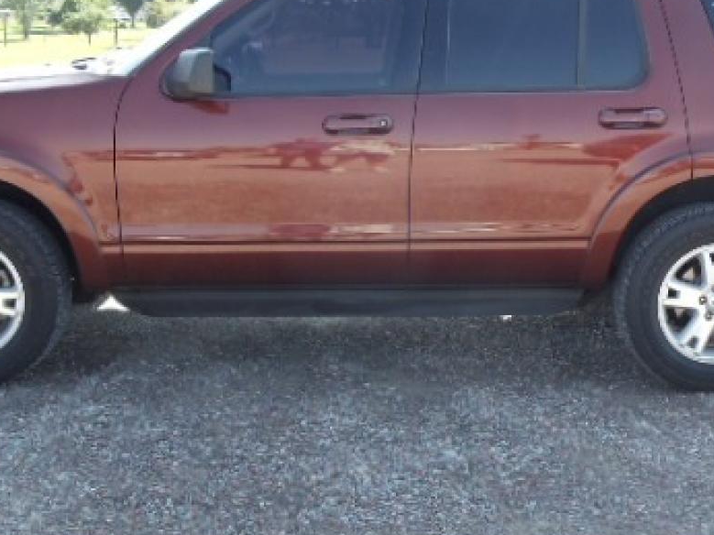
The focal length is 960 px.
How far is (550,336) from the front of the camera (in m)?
4.83

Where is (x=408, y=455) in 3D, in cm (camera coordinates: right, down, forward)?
(19, 68, 348)

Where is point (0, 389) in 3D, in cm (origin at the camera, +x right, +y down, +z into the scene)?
(-150, 51, 407)

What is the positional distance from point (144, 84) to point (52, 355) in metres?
1.42

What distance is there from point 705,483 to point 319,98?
6.71 feet

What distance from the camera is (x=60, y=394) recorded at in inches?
159

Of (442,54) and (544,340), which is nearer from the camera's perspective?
(442,54)

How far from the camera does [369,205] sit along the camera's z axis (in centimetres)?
392

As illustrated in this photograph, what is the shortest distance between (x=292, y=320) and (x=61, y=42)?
43.0m

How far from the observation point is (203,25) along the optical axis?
154 inches

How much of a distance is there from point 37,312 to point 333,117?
148 cm

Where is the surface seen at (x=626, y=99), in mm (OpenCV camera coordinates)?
(1104, -689, 3875)

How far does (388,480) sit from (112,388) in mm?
1404

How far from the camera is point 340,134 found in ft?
12.6

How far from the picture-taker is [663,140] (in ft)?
12.7

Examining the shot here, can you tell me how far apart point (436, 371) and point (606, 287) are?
33.0 inches

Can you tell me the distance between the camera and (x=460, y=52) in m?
3.91

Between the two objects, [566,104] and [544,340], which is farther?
[544,340]

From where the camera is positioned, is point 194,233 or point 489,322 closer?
point 194,233

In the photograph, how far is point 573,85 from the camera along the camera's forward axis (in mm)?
3896

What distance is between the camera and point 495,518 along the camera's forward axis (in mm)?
3062
